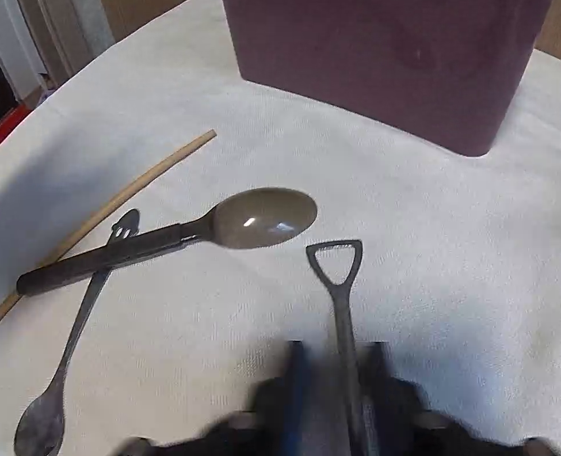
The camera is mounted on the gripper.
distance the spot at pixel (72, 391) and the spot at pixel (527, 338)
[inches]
8 in

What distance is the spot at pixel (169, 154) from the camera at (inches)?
8 in

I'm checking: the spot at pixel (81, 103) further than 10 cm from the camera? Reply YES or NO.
YES

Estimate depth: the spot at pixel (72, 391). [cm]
13 cm

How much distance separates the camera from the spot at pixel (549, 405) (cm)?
9 cm

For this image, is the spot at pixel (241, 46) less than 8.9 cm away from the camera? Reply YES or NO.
NO

